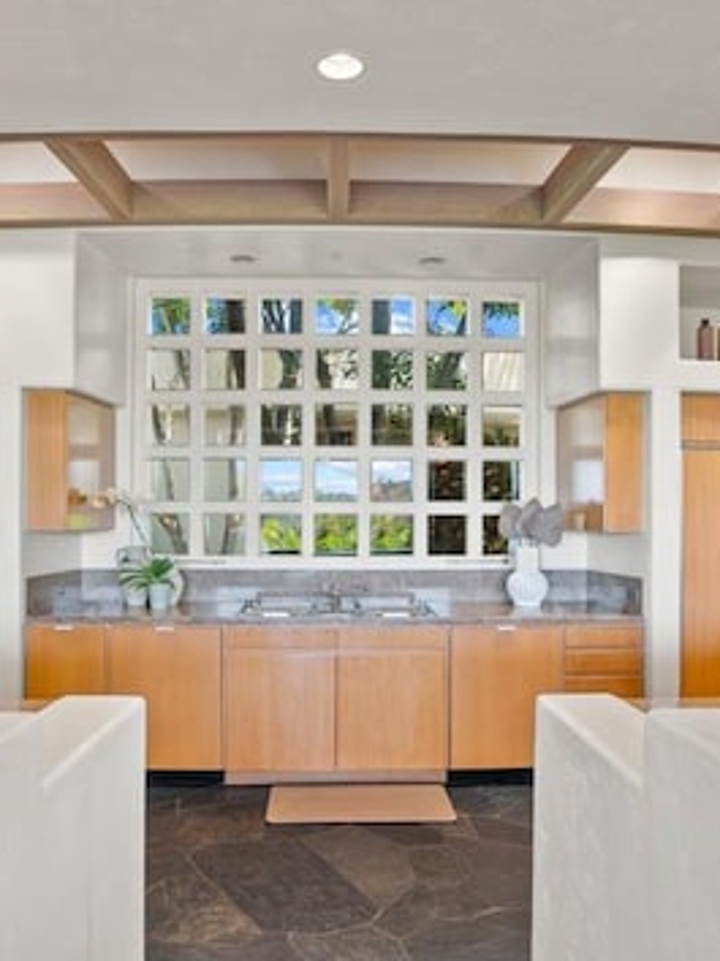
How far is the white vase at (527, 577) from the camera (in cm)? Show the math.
Endpoints: (527, 543), (527, 611)
Real size ≈ 38.3 cm
Size in pixels = 611 − 543 = 68 px
Focal length ≈ 830 px
Distance from the camera = focal length × real size / size in pixels = 830 × 38.3 / 68 = 467.5 cm
